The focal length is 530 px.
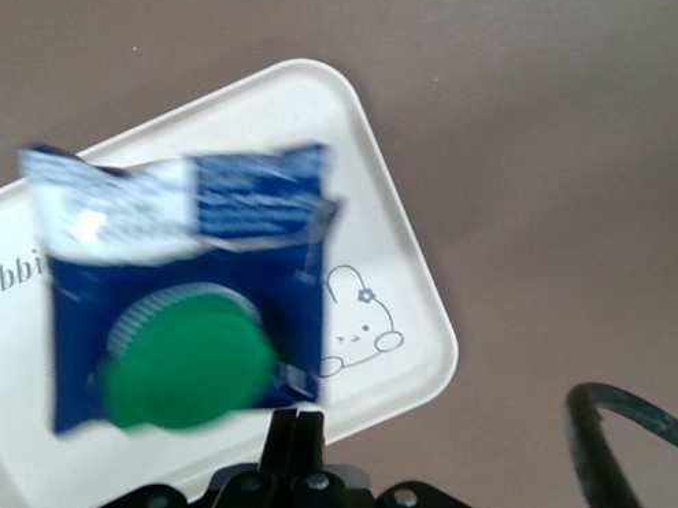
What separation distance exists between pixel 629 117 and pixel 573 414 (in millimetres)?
232

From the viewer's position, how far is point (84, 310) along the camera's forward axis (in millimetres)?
141

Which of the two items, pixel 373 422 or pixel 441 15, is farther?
pixel 373 422

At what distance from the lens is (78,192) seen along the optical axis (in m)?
0.137

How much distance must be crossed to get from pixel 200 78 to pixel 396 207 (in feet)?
0.444

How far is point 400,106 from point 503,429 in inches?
8.46

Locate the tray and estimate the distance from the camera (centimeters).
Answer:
[389,230], 31.8 centimeters

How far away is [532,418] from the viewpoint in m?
0.344

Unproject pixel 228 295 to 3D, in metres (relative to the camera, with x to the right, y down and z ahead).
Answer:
(-0.031, 0.011, 0.146)

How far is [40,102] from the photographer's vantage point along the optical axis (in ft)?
0.975

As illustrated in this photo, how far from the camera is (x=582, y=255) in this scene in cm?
32.9

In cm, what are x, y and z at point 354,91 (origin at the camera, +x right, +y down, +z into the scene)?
(0.9, -9.3, 30.2)

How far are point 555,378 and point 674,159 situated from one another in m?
0.154

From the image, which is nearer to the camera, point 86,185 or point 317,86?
point 86,185

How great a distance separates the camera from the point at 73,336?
0.467 ft

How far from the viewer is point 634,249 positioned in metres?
0.330

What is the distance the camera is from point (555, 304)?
33.3 centimetres

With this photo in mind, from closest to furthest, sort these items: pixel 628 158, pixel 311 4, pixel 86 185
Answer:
pixel 86 185 < pixel 311 4 < pixel 628 158

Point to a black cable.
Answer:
[615,464]
